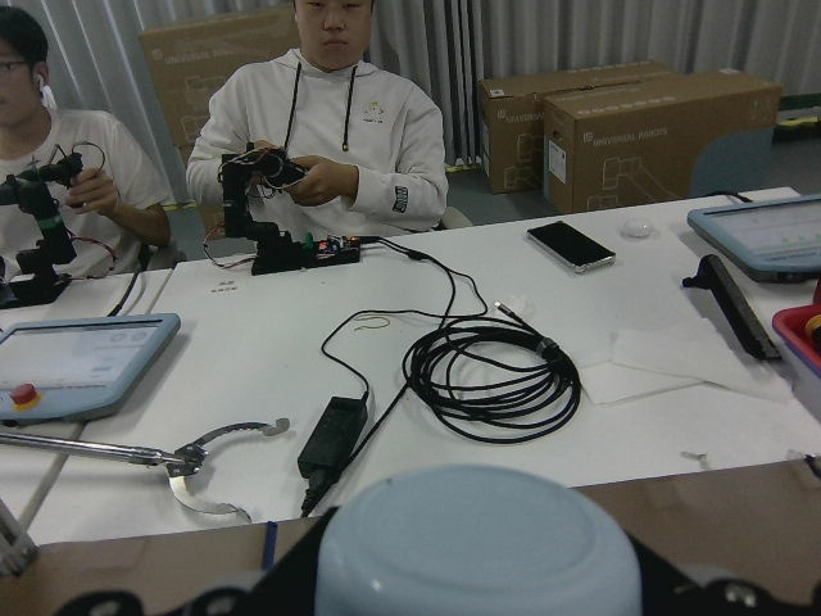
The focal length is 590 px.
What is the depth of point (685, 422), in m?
0.67
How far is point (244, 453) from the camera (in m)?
0.70
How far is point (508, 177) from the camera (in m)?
2.89
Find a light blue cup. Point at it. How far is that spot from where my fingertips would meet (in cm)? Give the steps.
Where the fingertips would meet: pixel (457, 527), depth ≈ 16.0 cm
Light blue cup: pixel (445, 539), depth ≈ 11.3 cm
Forward = object depth − fingertip depth = 11.3 − 16.0 = -4.7 cm
Right of the fingertips ≈ -0.5 cm
Down from the fingertips ≈ -1.5 cm
Straight-line distance = √(forward² + right² + down²) = √((-4.7)² + (-0.5)² + (-1.5)²) = 5.0 cm
